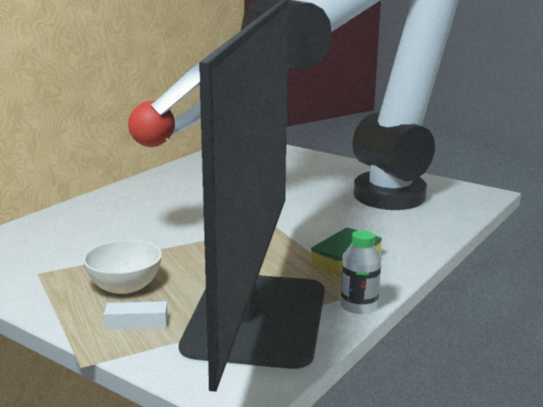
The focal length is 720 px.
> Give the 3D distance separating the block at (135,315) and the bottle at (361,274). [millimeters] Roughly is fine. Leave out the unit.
303
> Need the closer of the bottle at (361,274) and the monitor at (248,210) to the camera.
monitor
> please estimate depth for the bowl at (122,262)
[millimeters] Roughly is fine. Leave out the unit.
1082
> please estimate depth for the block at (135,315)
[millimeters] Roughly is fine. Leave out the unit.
933
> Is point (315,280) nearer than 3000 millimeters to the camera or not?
yes
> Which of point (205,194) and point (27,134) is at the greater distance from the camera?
point (27,134)
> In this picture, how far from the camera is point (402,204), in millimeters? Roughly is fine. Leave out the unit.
1328
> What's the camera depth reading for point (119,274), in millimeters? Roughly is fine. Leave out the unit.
982
